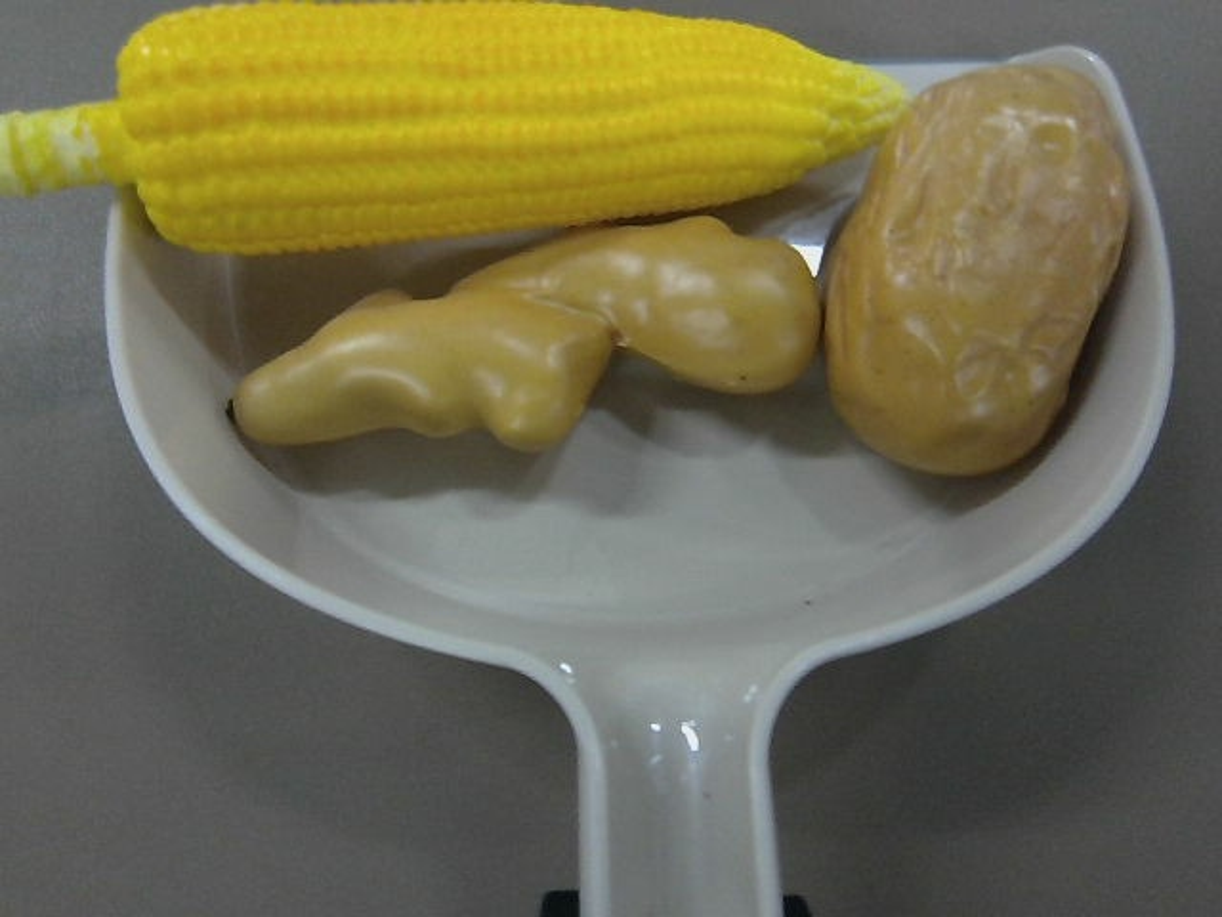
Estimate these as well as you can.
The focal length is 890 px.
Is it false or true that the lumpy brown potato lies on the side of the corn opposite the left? true
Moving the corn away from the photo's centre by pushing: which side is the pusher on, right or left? right
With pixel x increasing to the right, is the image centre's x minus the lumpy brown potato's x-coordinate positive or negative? negative
